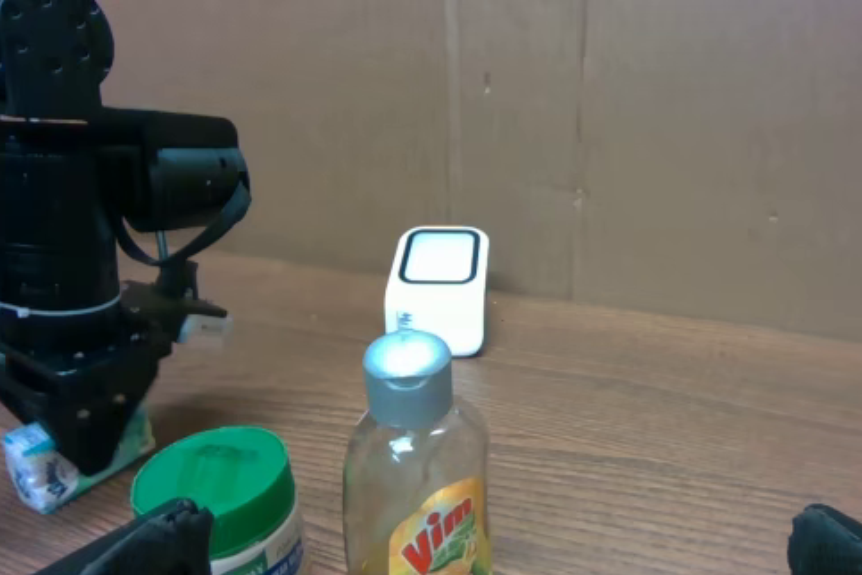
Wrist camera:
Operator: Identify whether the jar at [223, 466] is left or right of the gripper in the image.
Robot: left
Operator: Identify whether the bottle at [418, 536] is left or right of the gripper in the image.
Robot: left
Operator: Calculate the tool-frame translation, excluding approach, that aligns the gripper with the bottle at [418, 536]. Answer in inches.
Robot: 1.5 inches to the left and 3.7 inches down
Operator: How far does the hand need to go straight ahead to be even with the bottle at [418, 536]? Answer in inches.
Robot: 3.7 inches
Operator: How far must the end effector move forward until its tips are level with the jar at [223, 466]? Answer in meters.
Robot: 0.141 meters
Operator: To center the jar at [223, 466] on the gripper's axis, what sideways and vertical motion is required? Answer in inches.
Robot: 5.3 inches to the left and 4.0 inches down
